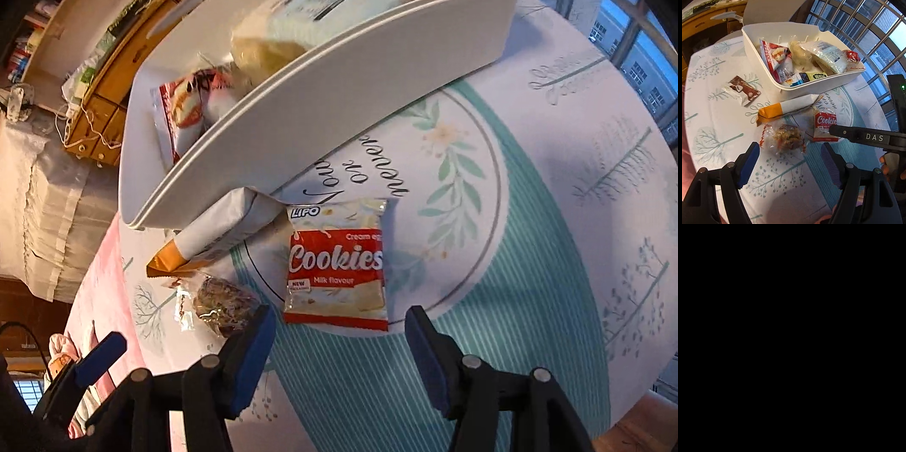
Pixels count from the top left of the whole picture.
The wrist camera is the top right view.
the orange-and-white pack at (788, 108) real width (millimeters): 23
